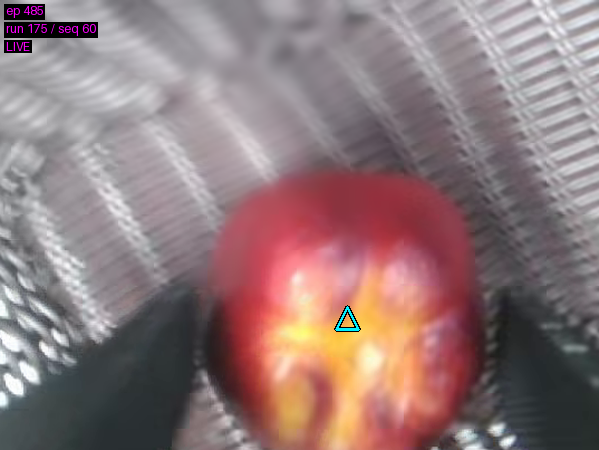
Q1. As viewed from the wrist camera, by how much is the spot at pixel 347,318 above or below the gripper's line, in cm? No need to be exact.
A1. up by 2 cm

